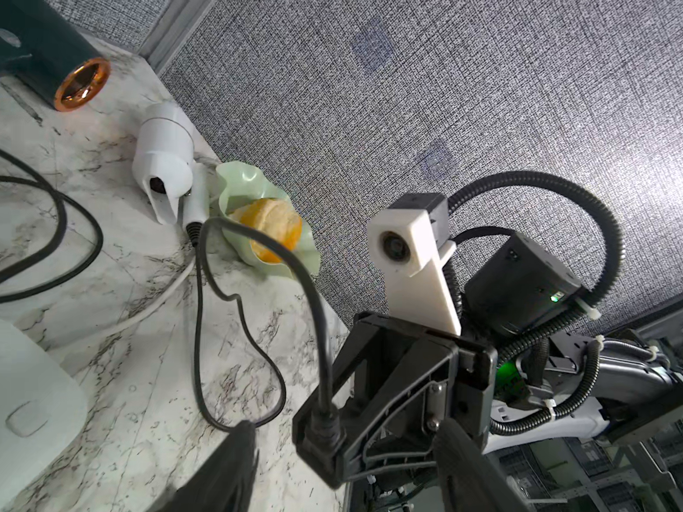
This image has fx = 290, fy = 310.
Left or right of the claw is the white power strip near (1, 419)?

left

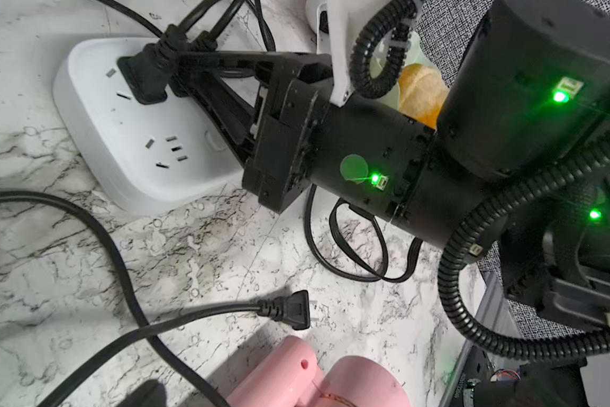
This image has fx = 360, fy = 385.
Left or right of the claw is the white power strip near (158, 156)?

left

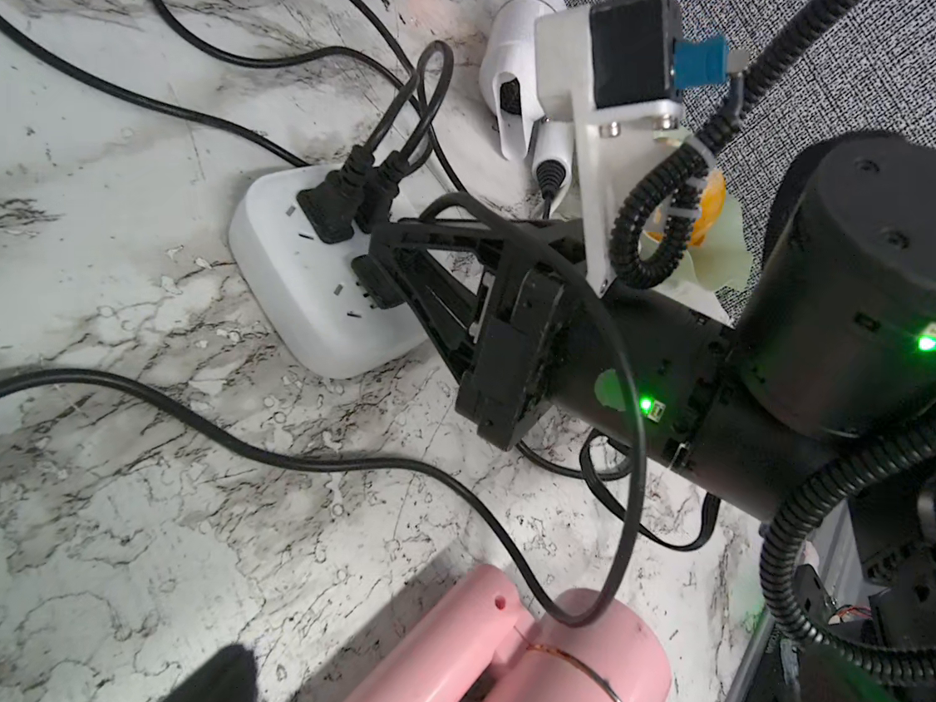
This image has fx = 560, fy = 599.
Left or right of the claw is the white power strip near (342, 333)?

left

